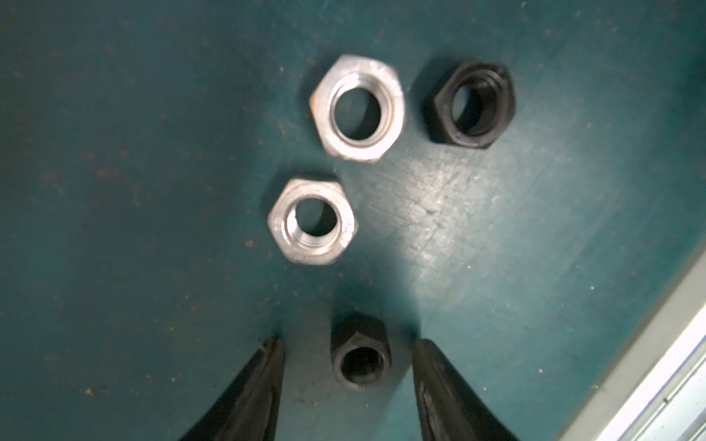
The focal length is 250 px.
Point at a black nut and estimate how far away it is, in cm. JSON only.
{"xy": [361, 360], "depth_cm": 9.0}
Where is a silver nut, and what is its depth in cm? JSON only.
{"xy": [354, 72], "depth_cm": 6.2}
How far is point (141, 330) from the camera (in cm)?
8.8
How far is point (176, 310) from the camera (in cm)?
8.6
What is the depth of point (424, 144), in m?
0.077
